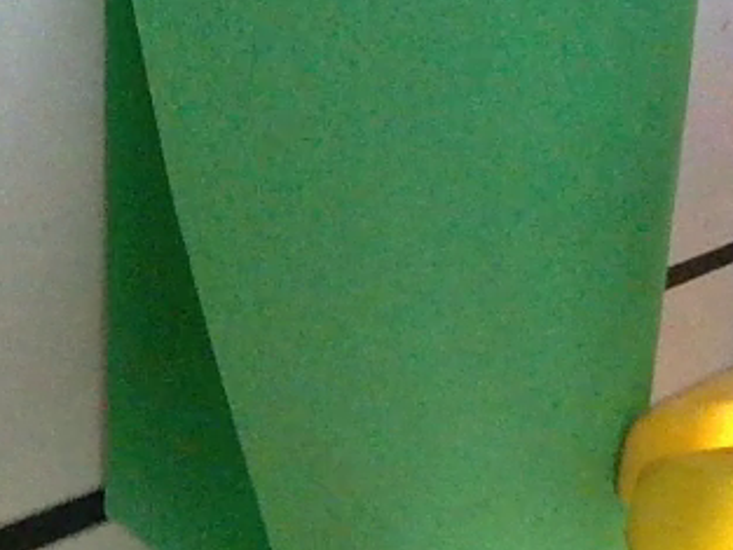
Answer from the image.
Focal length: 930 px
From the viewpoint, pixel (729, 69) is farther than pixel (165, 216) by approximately 7 centimeters.
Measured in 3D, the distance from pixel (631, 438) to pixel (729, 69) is 7 centimeters.
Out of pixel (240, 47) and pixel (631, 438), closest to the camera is pixel (240, 47).
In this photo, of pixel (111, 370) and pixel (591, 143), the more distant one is pixel (591, 143).
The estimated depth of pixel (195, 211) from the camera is 10 centimeters.
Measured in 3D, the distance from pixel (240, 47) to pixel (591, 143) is 6 centimeters.
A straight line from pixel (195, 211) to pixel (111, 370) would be 2 centimeters long.
